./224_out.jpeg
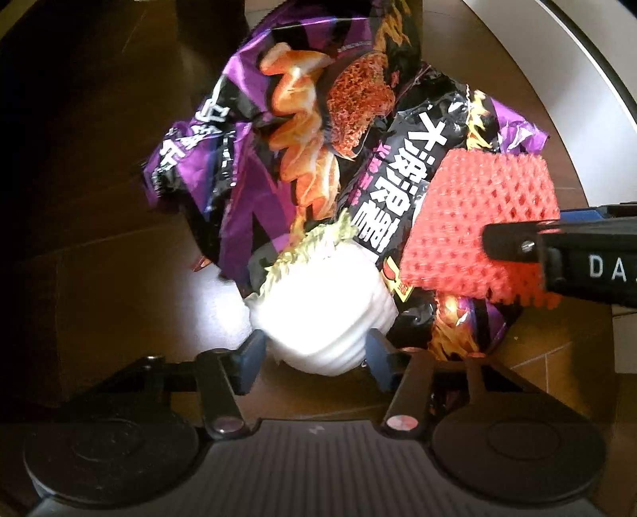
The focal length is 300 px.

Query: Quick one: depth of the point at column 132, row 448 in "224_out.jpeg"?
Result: That's 4.3 cm.
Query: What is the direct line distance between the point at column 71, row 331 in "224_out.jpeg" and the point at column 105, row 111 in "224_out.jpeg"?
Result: The distance is about 22.1 cm.
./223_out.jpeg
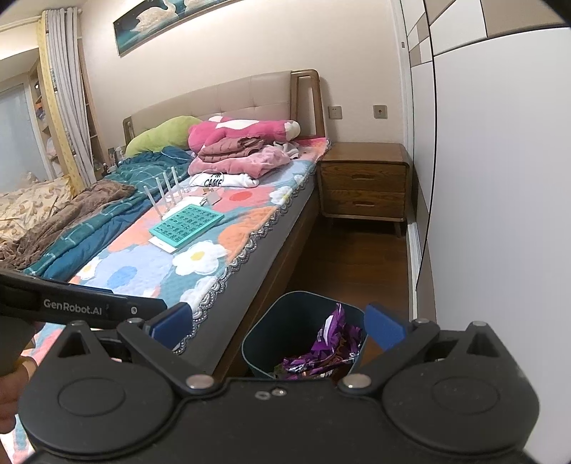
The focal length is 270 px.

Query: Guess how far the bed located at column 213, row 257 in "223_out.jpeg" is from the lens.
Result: Maybe 71.3 cm.
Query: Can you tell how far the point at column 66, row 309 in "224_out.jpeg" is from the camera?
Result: About 18.7 cm.
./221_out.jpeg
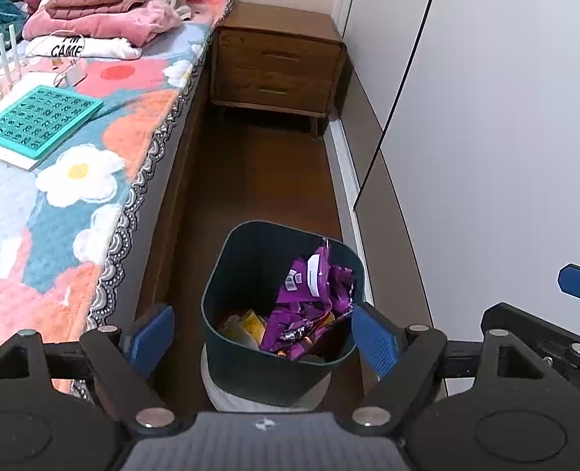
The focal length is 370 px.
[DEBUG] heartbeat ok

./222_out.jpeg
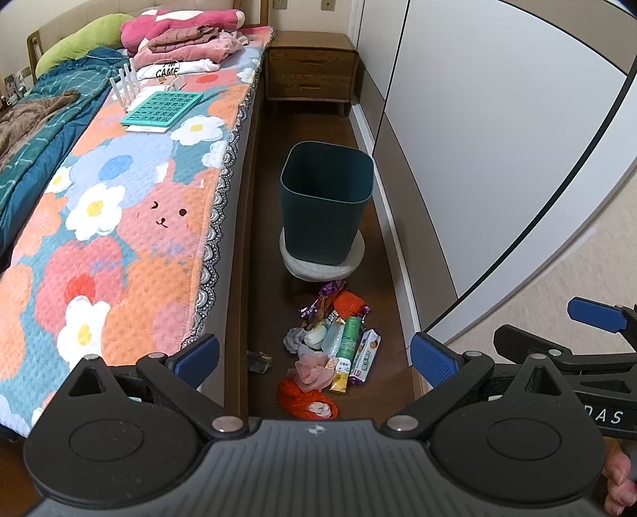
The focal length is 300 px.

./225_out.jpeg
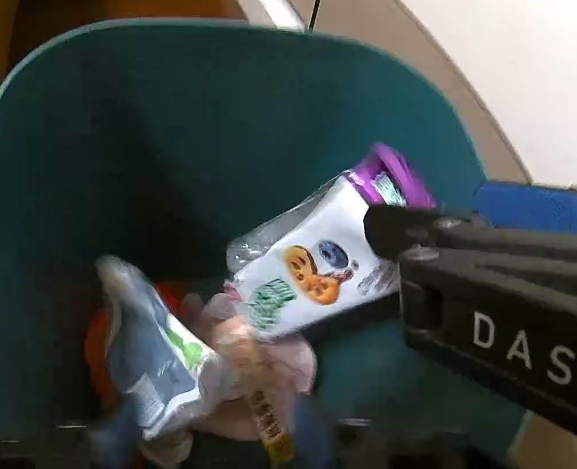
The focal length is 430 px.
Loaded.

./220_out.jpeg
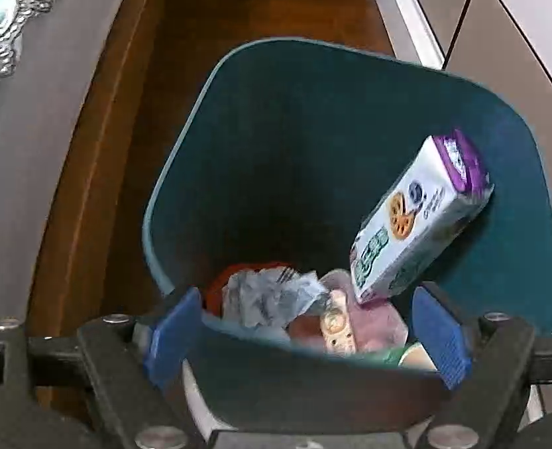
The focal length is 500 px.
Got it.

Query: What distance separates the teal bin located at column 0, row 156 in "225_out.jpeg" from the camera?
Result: Estimated at 14.8 cm.
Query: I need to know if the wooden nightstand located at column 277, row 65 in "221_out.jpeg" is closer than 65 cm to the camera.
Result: Nope
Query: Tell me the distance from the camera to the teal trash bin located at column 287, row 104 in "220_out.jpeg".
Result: The depth is 36.6 cm.
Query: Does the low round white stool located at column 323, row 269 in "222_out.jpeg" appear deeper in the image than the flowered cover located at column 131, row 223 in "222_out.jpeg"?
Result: Yep
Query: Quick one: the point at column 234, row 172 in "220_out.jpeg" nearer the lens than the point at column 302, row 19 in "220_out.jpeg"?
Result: Yep
